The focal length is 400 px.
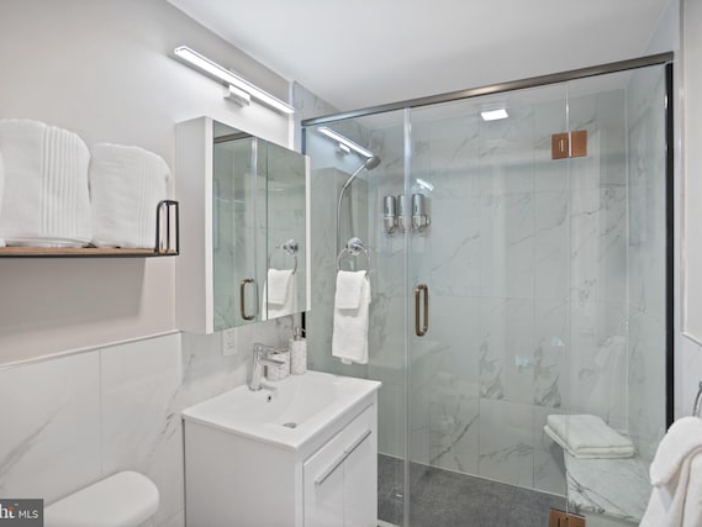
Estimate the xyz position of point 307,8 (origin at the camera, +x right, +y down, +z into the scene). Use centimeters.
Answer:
(-17, -103, 159)

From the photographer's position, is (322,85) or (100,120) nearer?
(100,120)

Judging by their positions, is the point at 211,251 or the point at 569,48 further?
the point at 569,48

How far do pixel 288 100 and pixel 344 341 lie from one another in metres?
1.38

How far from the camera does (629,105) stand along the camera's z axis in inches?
67.3

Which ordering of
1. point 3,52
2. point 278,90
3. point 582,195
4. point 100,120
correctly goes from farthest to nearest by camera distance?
1. point 278,90
2. point 582,195
3. point 100,120
4. point 3,52

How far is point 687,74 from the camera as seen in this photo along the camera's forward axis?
141 cm

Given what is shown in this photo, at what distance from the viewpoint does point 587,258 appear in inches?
70.3

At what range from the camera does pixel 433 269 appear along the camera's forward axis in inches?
80.8

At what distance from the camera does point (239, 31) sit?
1756mm

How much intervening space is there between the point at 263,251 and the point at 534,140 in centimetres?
136

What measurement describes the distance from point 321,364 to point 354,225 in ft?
2.68

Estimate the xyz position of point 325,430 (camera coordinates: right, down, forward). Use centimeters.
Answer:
(-10, 63, 149)

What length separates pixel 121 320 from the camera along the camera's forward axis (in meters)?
1.35

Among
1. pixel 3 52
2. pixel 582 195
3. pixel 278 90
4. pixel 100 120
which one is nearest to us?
pixel 3 52

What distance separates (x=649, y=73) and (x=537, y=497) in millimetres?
1993

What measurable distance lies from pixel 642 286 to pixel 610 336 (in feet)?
0.83

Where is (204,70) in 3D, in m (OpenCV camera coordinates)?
(-0.62, -0.81, 1.68)

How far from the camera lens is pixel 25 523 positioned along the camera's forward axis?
105cm

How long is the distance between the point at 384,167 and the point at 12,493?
187 cm

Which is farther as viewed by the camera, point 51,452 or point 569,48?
point 569,48

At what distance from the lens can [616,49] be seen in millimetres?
1935

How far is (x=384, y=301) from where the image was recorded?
2.13 metres
